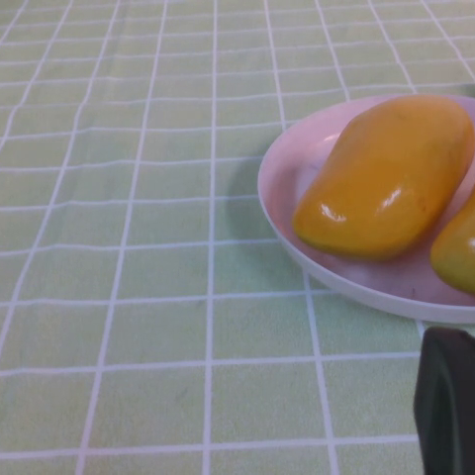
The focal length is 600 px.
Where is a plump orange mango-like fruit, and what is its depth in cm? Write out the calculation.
Pixel: (393, 172)
Edge pixels: (334, 144), (443, 210)
Apparent size = √((443 − 334)² + (210 − 144)²) = 127 px
Actual size ≈ 6.4 cm
Depth = focal length × actual size ÷ apparent size = 600 × 6.4 ÷ 127 = 30.2 cm
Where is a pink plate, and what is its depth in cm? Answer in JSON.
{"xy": [404, 287], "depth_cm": 29.1}
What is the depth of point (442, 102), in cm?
31.5
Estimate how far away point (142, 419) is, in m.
0.25
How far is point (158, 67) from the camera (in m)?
0.49
